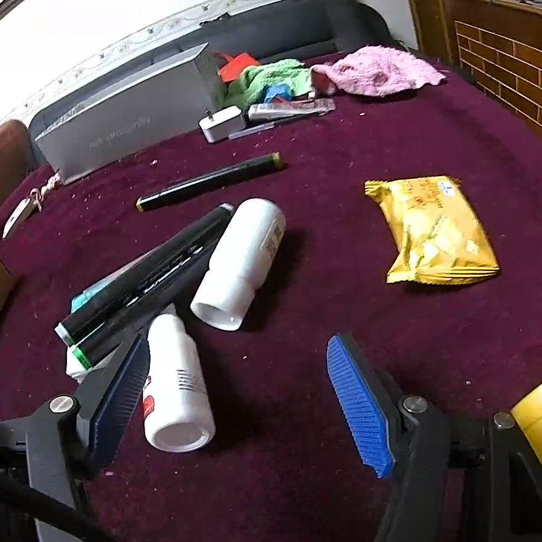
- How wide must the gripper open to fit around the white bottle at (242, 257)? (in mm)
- 33 millimeters
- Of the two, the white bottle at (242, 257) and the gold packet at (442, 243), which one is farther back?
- the white bottle
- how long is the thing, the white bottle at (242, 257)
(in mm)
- 81 millimeters
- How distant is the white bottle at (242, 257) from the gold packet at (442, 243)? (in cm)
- 10.7 centimeters
